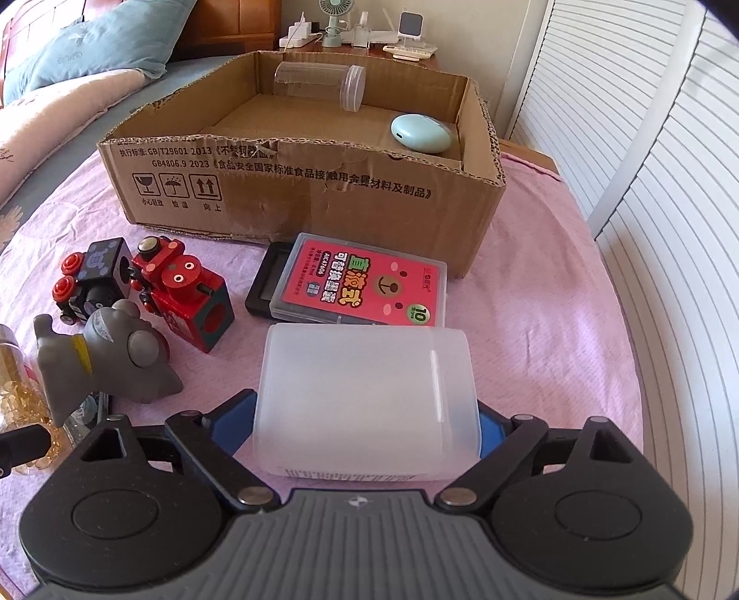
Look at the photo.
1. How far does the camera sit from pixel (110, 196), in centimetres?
24.4 cm
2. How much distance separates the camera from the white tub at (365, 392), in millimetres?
124 mm
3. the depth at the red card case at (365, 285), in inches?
7.0 in
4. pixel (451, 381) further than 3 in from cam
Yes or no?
yes
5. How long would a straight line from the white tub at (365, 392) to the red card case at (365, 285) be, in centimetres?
7.0 cm
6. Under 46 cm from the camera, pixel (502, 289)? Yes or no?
yes
